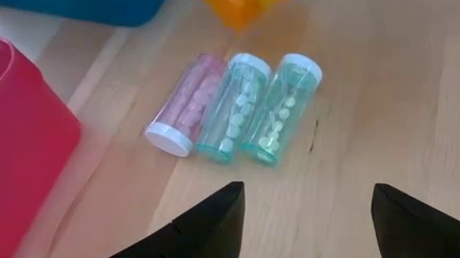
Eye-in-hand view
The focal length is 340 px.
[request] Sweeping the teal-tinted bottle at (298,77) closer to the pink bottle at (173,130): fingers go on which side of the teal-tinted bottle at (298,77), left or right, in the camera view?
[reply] right
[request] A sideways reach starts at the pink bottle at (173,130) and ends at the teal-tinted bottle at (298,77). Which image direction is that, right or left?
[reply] right
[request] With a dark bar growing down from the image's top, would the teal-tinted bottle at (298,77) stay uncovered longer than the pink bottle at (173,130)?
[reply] no
